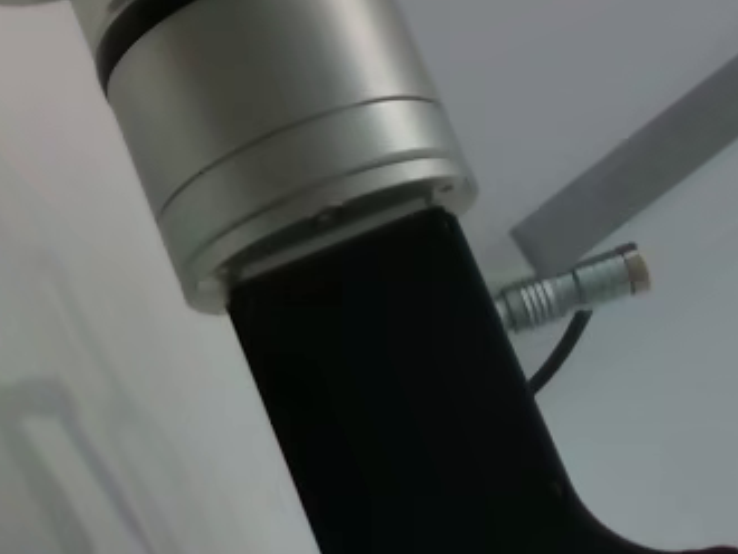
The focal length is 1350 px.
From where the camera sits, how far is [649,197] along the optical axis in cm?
82.4

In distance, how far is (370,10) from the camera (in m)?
0.216

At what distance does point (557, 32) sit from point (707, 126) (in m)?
0.106

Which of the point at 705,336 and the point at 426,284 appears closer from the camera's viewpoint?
the point at 426,284

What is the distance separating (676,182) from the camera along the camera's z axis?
82.0cm

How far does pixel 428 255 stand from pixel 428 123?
0.83 inches

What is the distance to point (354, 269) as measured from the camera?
21.1 centimetres

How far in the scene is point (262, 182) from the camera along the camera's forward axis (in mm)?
207

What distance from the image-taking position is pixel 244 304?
0.691 feet

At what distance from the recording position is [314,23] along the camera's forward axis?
0.210 m

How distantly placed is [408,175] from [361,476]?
0.047 metres

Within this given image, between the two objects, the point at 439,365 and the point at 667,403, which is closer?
the point at 439,365

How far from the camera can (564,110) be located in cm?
84.4

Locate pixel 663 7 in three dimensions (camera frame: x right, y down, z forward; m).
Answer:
(0.176, -0.161, 0.821)

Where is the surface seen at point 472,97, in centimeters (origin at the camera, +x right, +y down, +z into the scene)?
(6.4, -11.1, 83.6)

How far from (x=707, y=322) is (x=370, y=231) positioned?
61.0cm

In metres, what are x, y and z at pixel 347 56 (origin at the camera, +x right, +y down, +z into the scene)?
(-0.003, -0.034, 0.210)

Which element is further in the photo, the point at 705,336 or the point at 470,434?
the point at 705,336

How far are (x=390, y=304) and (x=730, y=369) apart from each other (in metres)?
0.604

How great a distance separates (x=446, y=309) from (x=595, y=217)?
2.119 feet

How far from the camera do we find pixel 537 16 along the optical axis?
2.686ft
